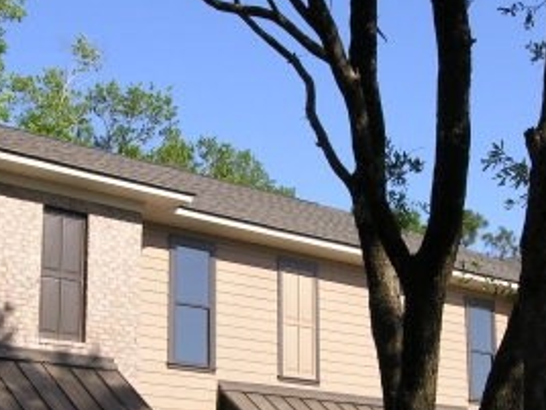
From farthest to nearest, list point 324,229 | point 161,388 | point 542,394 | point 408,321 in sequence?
point 324,229 > point 161,388 > point 408,321 > point 542,394

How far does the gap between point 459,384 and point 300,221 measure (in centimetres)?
493

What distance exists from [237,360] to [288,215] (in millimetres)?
3757

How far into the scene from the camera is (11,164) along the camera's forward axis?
52.7 ft

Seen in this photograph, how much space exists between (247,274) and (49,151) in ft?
13.3

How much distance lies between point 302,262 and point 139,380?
4519 mm

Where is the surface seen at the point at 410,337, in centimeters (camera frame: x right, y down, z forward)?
(123, 118, 1026)

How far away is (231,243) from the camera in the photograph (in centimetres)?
1974

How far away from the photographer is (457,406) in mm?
23133

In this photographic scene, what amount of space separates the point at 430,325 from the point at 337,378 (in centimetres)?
1087

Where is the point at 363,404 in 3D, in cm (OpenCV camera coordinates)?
(167, 367, 2100)

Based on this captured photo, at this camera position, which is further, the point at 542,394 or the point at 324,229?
the point at 324,229

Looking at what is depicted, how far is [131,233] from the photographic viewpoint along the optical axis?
17.7 metres

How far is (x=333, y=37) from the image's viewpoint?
11096 millimetres

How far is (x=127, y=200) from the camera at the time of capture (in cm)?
1766

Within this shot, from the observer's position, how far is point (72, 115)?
38.9 meters

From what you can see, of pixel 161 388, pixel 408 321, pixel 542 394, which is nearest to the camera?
pixel 542 394

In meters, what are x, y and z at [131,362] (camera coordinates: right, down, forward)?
(-2.15, 2.38, 17.24)

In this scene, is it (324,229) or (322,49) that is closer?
(322,49)

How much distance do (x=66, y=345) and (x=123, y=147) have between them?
25.1 meters

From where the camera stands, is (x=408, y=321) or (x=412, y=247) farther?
(x=412, y=247)

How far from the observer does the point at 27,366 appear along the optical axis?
15.7 m

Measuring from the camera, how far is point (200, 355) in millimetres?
18863
